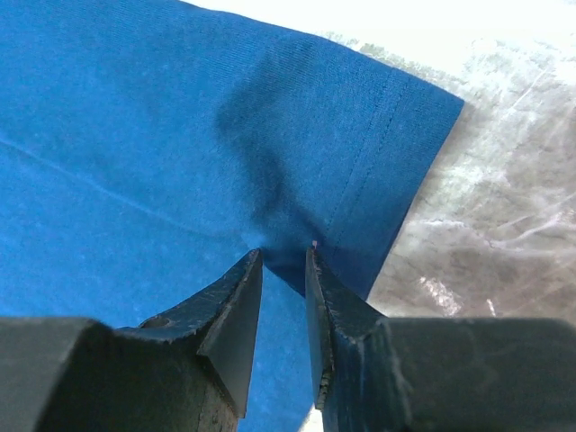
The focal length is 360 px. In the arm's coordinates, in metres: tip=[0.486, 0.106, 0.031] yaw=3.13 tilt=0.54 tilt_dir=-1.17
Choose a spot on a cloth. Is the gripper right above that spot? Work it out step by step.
Cloth: pixel (178, 137)
Where the gripper would land: (287, 249)
Error right in the picture ≈ -0.046 m
Error up in the picture ≈ 0.048 m
Picture right, in the arm's axes = (cos(yaw), sin(yaw)) = (cos(3.13), sin(3.13)) = (-1.000, 0.012)
Picture up, in the arm's axes = (-sin(yaw), cos(yaw)) = (-0.012, -1.000)
Move = error right · picture right + error up · picture up = -0.046 · (-1.000, 0.012) + 0.048 · (-0.012, -1.000) = (0.045, -0.049) m
Target = tip + move = (0.486, 0.106) + (0.045, -0.049) = (0.531, 0.057) m
Length of the move = √(0.045² + (-0.049)²) = 0.067 m
Lined up (within 0.02 m)? 0.067 ≥ 0.02, so no
